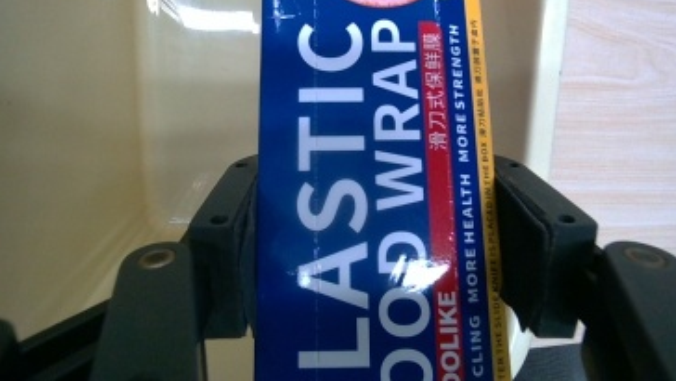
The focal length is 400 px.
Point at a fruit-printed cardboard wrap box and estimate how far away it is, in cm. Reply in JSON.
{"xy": [383, 309], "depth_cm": 8.1}
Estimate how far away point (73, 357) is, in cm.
6.2
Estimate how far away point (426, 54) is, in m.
0.09
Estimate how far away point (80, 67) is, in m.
0.16
